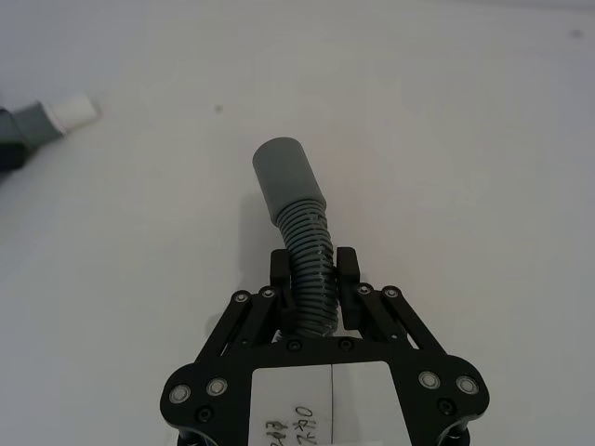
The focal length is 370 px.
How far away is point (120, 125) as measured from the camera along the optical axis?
217 mm

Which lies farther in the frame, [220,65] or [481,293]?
[220,65]

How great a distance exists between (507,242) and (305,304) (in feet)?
0.339

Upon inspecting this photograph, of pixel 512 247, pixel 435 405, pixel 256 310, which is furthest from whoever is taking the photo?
pixel 512 247

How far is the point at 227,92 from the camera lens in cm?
22.4

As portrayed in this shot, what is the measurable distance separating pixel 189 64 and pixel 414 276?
0.190 meters

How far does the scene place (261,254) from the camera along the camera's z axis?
18.1 cm

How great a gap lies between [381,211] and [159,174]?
12.2cm

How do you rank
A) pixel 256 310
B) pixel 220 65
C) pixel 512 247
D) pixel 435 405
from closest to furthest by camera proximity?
pixel 435 405 → pixel 256 310 → pixel 512 247 → pixel 220 65

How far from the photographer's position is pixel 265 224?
18.7cm

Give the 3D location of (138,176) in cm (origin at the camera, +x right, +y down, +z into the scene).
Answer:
(-8.9, -2.6, 20.2)

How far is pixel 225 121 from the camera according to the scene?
0.705 feet

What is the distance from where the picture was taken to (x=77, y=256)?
18.4 centimetres

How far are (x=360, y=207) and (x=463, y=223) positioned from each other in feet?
0.170

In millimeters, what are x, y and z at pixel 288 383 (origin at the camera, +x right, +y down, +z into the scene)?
(-3, 47, 106)

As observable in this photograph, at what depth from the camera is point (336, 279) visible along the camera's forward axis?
0.163 m

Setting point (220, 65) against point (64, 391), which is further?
point (220, 65)

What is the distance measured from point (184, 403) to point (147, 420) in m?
0.068

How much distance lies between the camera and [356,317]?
150 millimetres

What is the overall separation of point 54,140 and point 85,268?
0.092 m

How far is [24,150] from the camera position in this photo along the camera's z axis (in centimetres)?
21.2

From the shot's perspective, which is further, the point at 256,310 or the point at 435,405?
the point at 256,310

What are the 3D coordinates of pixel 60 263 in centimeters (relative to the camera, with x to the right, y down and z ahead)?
(-12.1, 2.0, 18.3)
